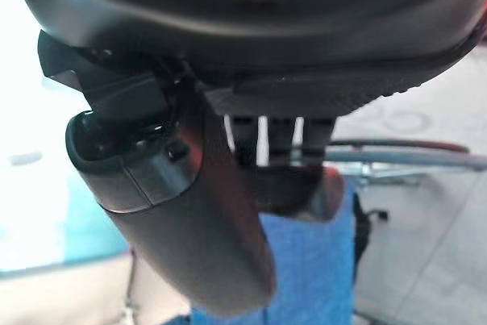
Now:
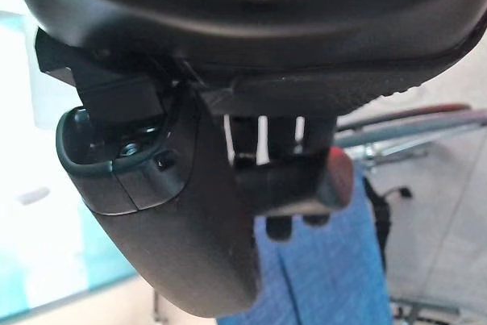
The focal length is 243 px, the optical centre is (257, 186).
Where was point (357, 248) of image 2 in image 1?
[334, 258]
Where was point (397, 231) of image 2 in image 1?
[376, 252]
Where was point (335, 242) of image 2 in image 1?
[313, 247]
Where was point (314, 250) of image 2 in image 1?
[292, 250]
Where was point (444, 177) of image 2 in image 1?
[429, 207]
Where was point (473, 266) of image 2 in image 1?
[443, 297]
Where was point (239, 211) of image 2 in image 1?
on the gripper
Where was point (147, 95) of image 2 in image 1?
on the gripper
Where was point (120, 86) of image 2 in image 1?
on the gripper
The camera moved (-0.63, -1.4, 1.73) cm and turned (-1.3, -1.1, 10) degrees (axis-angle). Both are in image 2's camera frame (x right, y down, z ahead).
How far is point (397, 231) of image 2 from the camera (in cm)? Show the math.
Match in image 1: (376, 252)
Lens distortion: small
Corrected for the turn = (376, 252) rotated by (1.3, 1.1, -10) degrees = (390, 225)
Disparity in x = 390 - 397 = -7 px, too small to triangulate
Estimated depth: about 70.7 cm
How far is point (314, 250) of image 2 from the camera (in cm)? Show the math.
Match in image 1: (292, 250)
Lens distortion: small
Corrected for the turn = (292, 250) rotated by (1.3, 1.1, -10) degrees = (307, 237)
Disparity in y = 237 - 250 = -13 px
Pixels from centre = 237 - 186 = 51 px
Depth = (focal length * move down - pixels from centre * move ahead) / disparity = (243 * (-1.4) - 51 * 1.73) / (-13) = (-340.2 - 88.23) / (-13) = -428.43 / (-13) = 33.0 cm
